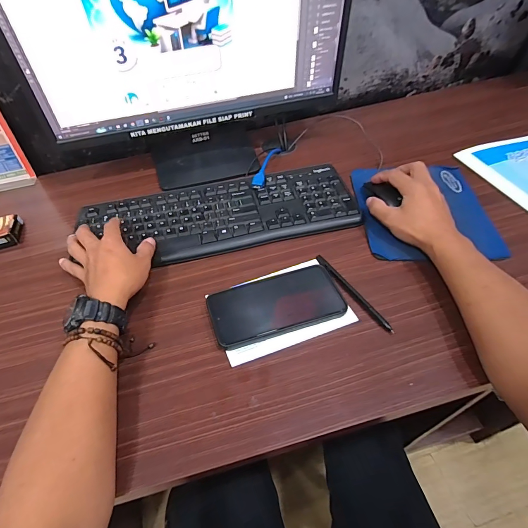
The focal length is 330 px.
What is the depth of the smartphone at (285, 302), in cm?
41.0
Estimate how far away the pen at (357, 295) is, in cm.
41.9
